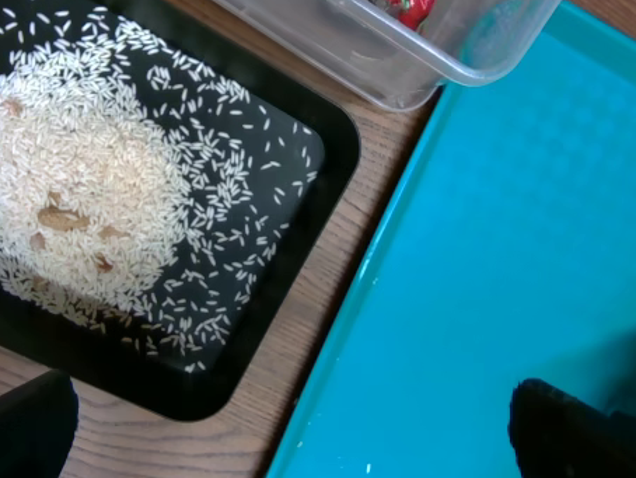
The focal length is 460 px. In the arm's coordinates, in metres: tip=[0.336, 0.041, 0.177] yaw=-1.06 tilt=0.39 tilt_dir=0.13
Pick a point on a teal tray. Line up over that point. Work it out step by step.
Teal tray: at (551, 267)
Where the gripper would land: (248, 262)
Error right in the image: about 0.199 m
Error up in the image: about -0.005 m
Image right, in the arm's axes = (cos(yaw), sin(yaw)) = (cos(-1.06), sin(-1.06)) = (0.489, -0.872)
Image up, in the arm's axes = (-sin(yaw), cos(yaw)) = (0.872, 0.489)
Move = error right * image right + error up * image up = 0.199 * (0.489, -0.872) + (-0.005) * (0.872, 0.489) = (0.093, -0.176) m
New position = tip + move = (0.336, 0.041) + (0.093, -0.176) = (0.429, -0.135) m
Length of the move = sqrt(0.093^2 + (-0.176)^2) = 0.199 m
Already lined up (within 0.02 m)? 0.199 >= 0.02, so no
